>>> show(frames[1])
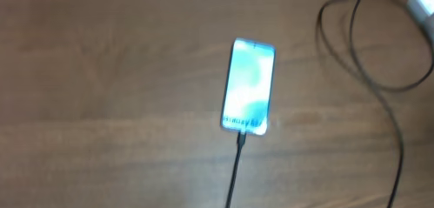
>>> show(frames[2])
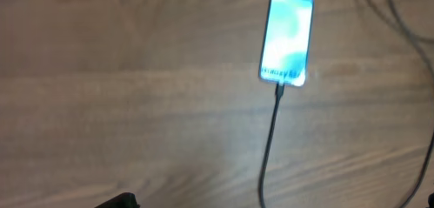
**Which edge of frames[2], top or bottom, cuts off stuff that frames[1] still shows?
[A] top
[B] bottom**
[A]

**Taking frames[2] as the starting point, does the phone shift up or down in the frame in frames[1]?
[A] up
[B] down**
[B]

